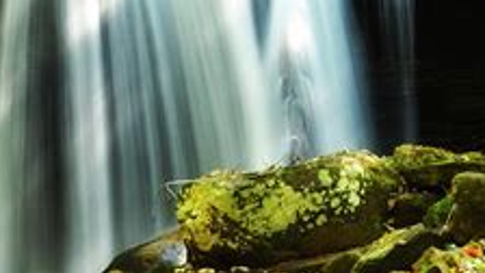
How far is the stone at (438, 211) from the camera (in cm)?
557.4
